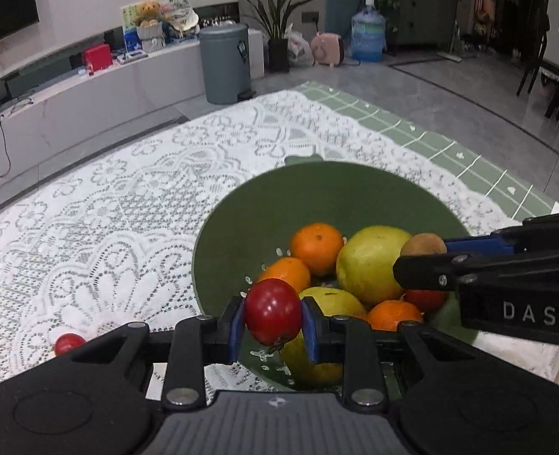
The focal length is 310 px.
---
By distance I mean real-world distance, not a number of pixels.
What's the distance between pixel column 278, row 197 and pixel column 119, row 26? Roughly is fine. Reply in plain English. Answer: Just about 1760mm.
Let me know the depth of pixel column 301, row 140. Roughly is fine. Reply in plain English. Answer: Roughly 449mm from the viewpoint.
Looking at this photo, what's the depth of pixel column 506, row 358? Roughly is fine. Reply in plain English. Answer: Close to 210mm.
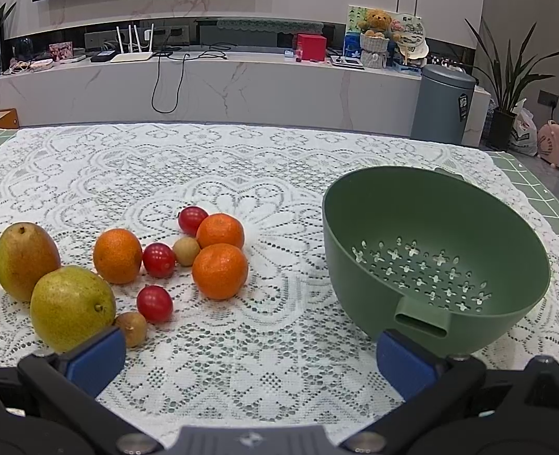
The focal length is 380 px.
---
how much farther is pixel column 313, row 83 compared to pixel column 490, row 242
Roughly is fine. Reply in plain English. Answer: About 1386mm.
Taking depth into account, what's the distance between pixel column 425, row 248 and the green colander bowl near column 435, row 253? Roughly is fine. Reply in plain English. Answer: Around 11mm, point to point.
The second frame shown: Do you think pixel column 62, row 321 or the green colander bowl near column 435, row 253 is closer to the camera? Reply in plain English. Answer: Going with pixel column 62, row 321.
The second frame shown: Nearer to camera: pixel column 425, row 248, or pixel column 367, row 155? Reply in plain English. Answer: The nearer one is pixel column 425, row 248.
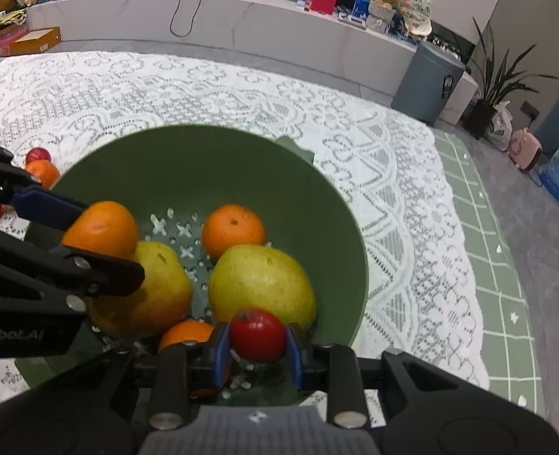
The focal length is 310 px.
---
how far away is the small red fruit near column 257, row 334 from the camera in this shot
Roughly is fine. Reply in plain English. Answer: Estimated at 130mm.
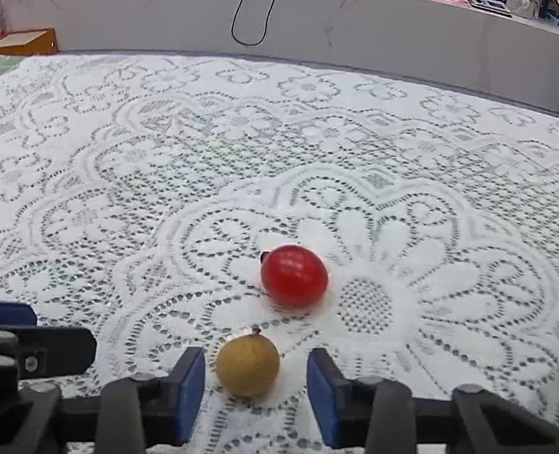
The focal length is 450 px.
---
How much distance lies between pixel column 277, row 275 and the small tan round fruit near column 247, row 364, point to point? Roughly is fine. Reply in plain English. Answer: It comes to 52mm.
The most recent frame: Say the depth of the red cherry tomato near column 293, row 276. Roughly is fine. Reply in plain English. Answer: Roughly 214mm.
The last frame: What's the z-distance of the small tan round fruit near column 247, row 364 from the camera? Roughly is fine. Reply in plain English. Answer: I'd say 177mm.
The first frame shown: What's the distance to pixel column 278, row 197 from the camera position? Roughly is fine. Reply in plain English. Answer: That's 266mm.
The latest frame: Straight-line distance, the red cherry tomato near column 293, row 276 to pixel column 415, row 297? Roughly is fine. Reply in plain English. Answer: Looks like 70mm.
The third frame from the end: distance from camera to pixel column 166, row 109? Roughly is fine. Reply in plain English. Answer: 1774mm from the camera.
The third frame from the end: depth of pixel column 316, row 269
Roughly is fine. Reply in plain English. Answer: The camera is 358mm from pixel column 316, row 269.
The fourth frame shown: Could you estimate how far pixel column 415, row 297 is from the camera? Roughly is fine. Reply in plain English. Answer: Roughly 234mm.
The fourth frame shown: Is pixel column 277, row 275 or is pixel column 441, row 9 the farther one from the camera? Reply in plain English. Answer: Pixel column 441, row 9 is further away.
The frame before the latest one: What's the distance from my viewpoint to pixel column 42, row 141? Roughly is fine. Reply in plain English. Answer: It's 292mm away.
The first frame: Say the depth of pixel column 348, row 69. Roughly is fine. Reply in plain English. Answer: 1972mm, roughly.
